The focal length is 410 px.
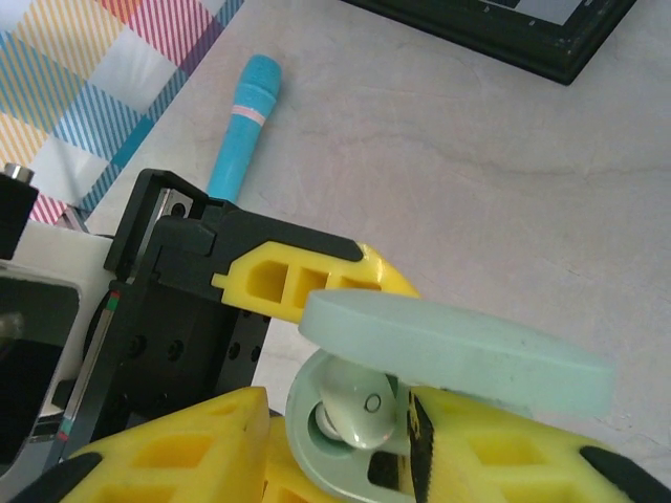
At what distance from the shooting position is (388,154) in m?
0.383

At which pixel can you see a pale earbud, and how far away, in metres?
(362, 403), 0.092 metres

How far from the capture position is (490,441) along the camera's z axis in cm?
7.0

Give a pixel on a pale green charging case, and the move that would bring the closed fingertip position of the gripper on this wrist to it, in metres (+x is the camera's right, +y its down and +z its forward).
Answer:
[315, 456], offset (-0.005, 0.012, 0.002)

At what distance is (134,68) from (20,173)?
1.859ft

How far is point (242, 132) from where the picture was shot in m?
0.436

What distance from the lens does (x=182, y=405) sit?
133 millimetres

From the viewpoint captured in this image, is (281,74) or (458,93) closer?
(458,93)

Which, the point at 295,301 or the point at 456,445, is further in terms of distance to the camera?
the point at 295,301

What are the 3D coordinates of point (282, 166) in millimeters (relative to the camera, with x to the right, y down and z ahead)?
(-51, -93, 439)

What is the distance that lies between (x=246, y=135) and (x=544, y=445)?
42.3 centimetres

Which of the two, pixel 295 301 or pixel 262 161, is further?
pixel 262 161

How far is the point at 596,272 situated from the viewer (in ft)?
0.933

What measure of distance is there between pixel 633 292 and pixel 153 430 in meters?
0.308

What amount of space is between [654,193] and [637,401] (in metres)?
0.140

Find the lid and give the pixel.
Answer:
(461, 351)

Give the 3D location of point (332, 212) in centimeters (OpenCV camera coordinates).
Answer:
(0.2, -3.9, 39.7)

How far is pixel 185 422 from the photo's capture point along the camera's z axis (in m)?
0.073

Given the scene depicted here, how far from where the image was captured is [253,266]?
108 millimetres

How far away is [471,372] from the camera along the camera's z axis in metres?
0.062
